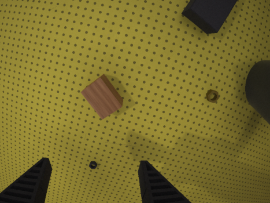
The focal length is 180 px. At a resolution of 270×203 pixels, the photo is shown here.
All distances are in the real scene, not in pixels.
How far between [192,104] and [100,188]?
0.572ft

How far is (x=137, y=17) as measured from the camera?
16.4 centimetres

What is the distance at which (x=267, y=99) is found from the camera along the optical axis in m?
0.14

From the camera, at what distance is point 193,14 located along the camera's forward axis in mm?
142

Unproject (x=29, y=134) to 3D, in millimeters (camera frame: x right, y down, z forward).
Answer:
(-142, 44, 205)

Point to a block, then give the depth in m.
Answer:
[103,96], 0.167 m

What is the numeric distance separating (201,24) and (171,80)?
6.7 cm

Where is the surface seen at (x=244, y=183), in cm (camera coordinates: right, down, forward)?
(19.3, 13.3, 23.8)

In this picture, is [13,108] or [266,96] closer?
[266,96]

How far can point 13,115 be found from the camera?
0.642 feet

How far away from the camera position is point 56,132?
0.667ft

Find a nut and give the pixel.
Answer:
(92, 166)

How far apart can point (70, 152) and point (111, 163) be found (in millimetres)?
56

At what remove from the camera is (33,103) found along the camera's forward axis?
191 mm

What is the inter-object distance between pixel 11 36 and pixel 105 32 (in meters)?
0.12

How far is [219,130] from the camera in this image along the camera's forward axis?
0.672 feet

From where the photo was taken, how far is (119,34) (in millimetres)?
169
